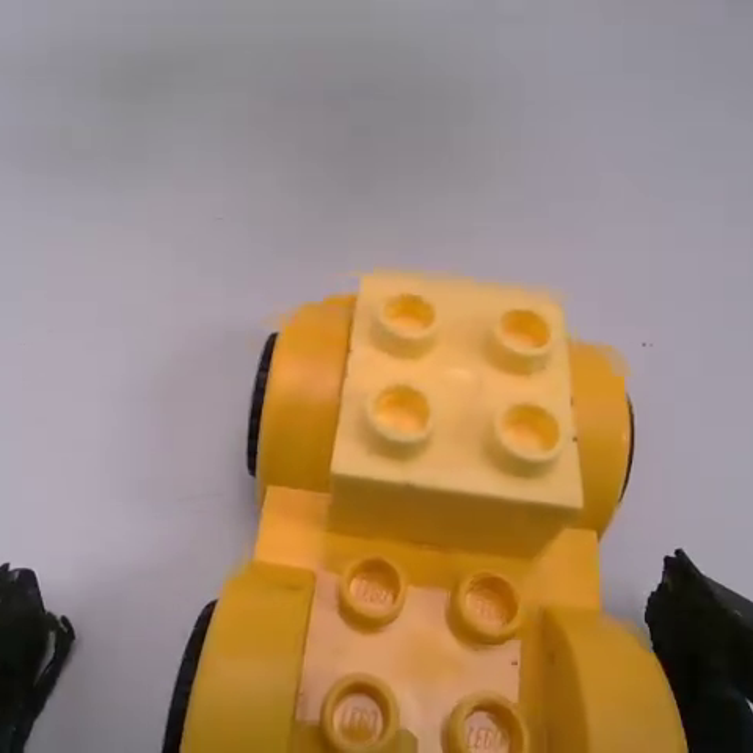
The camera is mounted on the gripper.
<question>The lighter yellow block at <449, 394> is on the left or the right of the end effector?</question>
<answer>Right.</answer>
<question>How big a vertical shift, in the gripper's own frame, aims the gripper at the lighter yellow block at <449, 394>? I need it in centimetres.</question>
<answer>3.5 cm up.</answer>
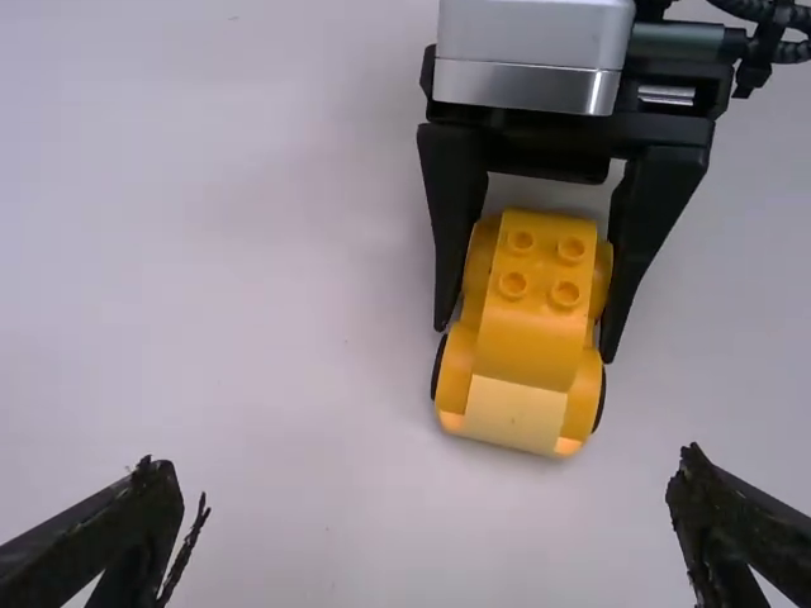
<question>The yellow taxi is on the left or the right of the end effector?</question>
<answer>Right.</answer>
